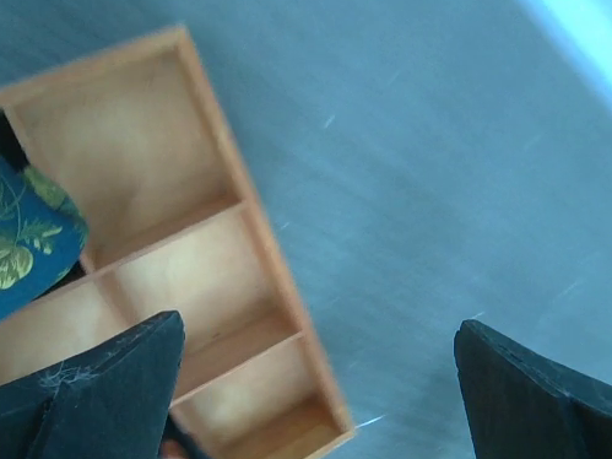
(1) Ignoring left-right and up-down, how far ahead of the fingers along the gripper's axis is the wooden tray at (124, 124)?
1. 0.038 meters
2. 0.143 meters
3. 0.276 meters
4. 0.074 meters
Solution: 2
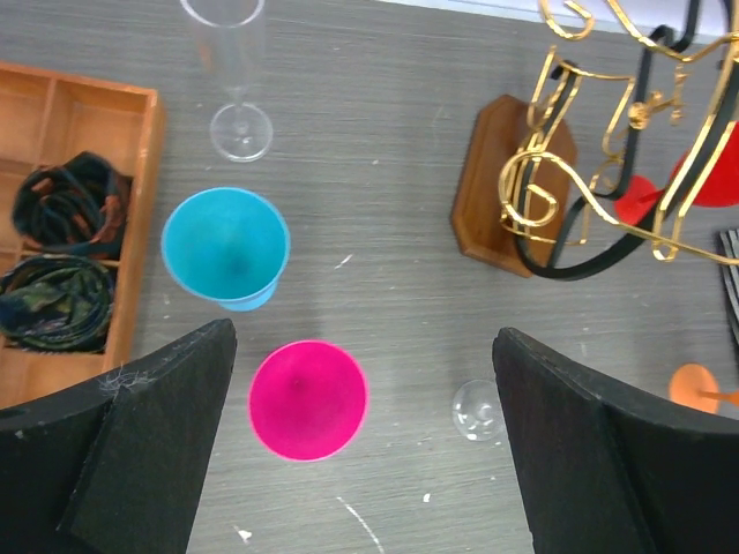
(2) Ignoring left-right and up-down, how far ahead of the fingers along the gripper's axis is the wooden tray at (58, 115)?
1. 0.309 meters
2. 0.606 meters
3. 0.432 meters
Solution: 1
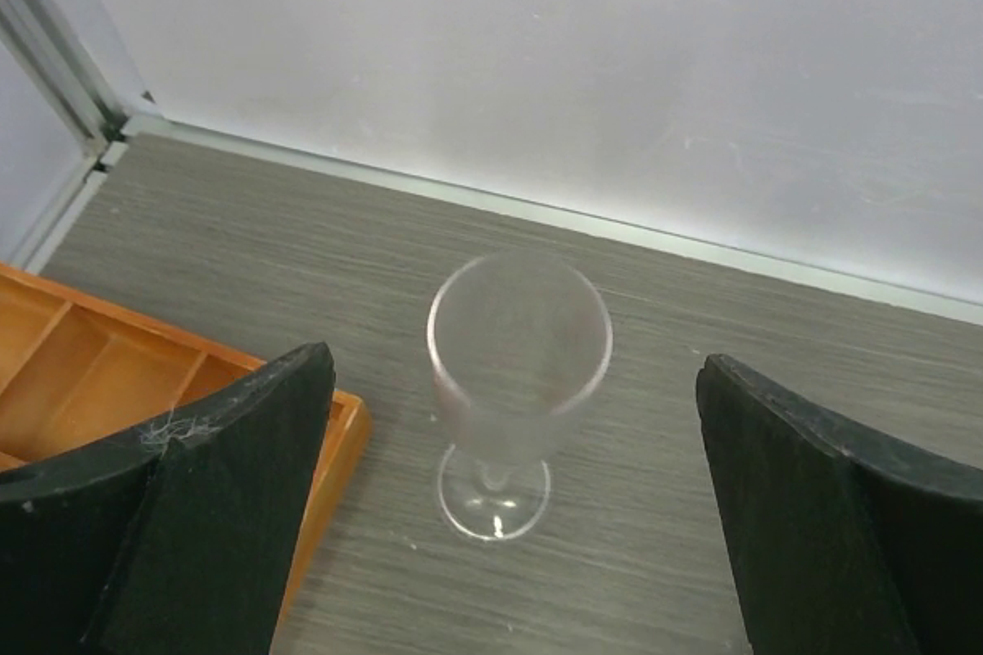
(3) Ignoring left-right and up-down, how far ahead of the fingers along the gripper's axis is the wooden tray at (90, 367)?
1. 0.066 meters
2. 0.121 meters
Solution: 2
